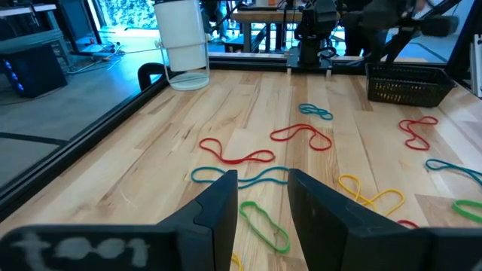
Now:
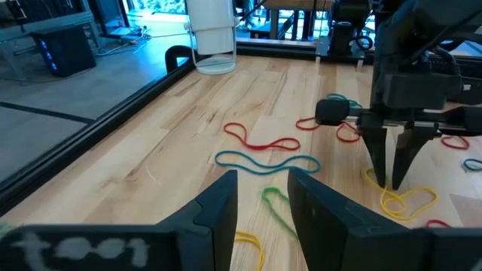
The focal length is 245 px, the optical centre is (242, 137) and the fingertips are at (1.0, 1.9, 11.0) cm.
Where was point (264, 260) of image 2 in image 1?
out of view
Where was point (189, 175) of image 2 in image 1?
[165, 194]
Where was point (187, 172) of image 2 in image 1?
[163, 191]
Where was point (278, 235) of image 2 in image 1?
[256, 249]
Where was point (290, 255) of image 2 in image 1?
[269, 268]
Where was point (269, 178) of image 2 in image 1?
[245, 191]
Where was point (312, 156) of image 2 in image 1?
[286, 167]
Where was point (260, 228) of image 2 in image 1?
[239, 243]
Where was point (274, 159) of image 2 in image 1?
[250, 172]
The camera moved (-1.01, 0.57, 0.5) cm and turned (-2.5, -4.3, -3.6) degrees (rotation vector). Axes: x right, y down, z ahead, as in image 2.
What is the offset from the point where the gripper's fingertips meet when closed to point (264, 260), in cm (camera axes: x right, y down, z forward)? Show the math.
In image 1: out of view, so can't triangulate
Depth: about 22.9 cm
Right of the camera = (x - centre x) * depth / focal length = (264 - 242) * 22.9 / 245 = 2.1 cm
Down from the camera = (y - centre y) * depth / focal length = (260 - 137) * 22.9 / 245 = 11.5 cm
Offset = (right, down, depth) - fingertips = (2.1, 11.5, 22.9) - (1.0, 1.9, 11.0) = (1.1, 9.6, 11.9) cm
Would the fingertips close on that exact spot? no
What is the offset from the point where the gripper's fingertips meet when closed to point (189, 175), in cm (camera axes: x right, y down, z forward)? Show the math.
In image 1: (165, 194)
Lens distortion: small
With the camera's turn undone = (165, 194) rotated by (2.5, 4.3, 3.6) degrees = (182, 178)
Parallax in x = 182 - 189 = -7 px, too small to triangulate
Depth: about 32.5 cm
Right of the camera: about -7.1 cm
Down from the camera: about 4.9 cm
Offset = (right, down, depth) - fingertips = (-7.1, 4.9, 32.5) - (1.0, 1.9, 11.0) = (-8.1, 3.0, 21.5) cm
Would the fingertips close on that exact spot? no
